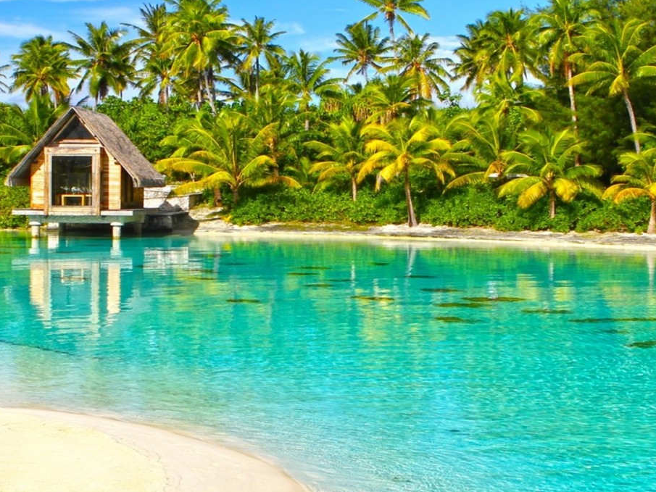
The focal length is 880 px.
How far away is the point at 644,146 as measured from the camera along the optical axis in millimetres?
30176

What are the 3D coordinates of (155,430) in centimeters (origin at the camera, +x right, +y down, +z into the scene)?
(-133, 141, 678)

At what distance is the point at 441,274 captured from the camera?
2013 cm

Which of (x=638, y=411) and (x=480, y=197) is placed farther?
(x=480, y=197)

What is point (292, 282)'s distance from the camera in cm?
1841

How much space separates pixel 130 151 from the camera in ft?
107

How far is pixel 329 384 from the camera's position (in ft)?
28.8

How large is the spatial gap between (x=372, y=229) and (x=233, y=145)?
6.69m

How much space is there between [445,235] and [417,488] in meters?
26.7

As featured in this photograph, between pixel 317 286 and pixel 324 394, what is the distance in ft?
30.9

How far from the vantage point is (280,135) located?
119 ft

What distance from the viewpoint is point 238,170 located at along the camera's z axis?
3612cm

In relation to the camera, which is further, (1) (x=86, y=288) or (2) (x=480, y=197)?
(2) (x=480, y=197)

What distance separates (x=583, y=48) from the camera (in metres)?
31.4

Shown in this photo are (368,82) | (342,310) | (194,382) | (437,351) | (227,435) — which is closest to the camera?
(227,435)

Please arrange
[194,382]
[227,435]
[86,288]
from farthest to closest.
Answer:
[86,288] → [194,382] → [227,435]

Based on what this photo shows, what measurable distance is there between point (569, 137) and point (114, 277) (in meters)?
17.6

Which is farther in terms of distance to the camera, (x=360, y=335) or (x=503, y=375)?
(x=360, y=335)

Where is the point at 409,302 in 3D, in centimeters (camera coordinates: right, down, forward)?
(138, 96, 1522)

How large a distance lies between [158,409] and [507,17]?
32.6 meters

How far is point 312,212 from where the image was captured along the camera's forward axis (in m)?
36.4

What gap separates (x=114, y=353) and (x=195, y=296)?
226 inches

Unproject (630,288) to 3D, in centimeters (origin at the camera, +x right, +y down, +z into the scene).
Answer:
(576, 81, 1712)
